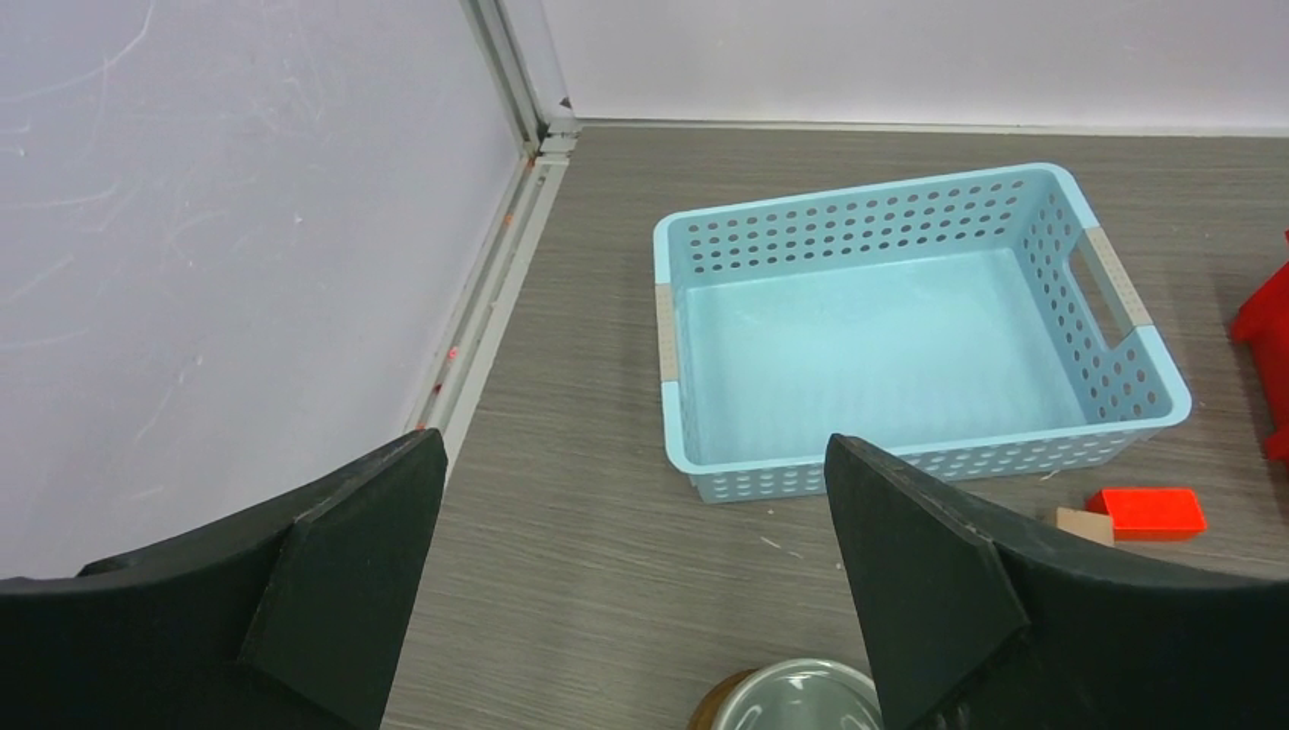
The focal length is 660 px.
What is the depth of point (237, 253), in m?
0.403
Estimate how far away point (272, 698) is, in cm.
8.2
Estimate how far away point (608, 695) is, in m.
0.407
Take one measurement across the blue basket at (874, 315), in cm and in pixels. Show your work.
Actual span ≈ 29.7 cm
Edge pixels: (662, 367), (1143, 304)
Span in pixels = √((1143 − 662)² + (367 − 304)²) = 485 px
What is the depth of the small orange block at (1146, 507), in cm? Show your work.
Actual span ≈ 3.1 cm
Edge pixels: (1146, 488), (1146, 540)
Span in pixels = 540 − 488 = 52 px
Distance from the camera = focal length × actual span ÷ span in pixels = 660 × 3.1 ÷ 52 = 39.3 cm
